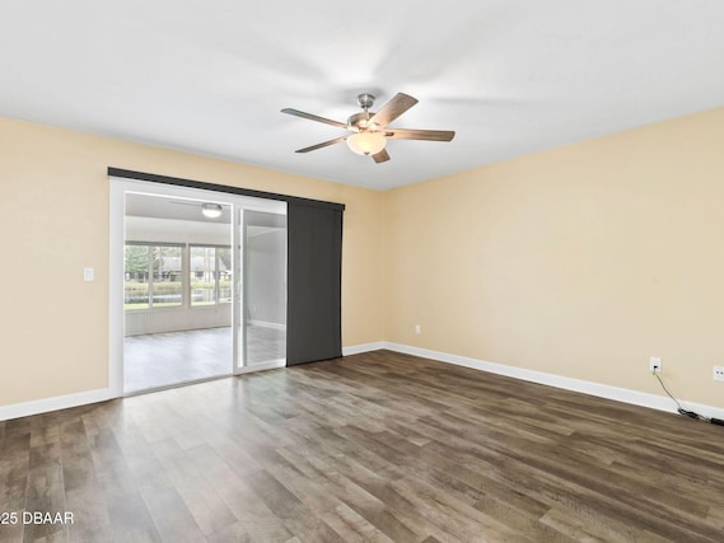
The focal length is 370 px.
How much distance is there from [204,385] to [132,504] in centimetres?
214

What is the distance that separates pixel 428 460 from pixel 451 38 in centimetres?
258

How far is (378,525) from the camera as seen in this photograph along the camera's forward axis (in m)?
1.76

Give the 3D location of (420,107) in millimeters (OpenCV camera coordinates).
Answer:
(480, -1327, 2944)

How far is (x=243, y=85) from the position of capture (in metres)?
2.67

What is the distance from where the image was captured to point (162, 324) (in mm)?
7791

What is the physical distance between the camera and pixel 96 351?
11.9 feet

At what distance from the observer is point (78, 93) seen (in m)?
2.81

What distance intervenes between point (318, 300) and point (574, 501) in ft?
12.4

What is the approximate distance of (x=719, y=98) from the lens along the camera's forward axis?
8.89ft

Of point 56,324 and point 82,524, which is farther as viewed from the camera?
point 56,324

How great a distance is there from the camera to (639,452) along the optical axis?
7.88 feet

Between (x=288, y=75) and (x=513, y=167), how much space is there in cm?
288

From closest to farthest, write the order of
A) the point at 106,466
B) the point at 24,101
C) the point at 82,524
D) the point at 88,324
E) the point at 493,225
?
the point at 82,524 < the point at 106,466 < the point at 24,101 < the point at 88,324 < the point at 493,225

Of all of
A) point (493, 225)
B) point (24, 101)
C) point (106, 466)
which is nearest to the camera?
point (106, 466)

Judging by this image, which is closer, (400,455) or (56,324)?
(400,455)

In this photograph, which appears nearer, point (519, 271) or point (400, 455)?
point (400, 455)

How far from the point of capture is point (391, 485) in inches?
82.2

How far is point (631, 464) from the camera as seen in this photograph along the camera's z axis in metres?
2.24

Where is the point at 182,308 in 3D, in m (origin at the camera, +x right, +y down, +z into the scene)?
(-3.85, 0.79, 8.10)

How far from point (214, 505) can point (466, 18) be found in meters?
2.88

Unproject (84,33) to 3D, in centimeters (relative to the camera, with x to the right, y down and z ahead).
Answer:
(-154, -133, 212)

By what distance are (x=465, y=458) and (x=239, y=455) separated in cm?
149
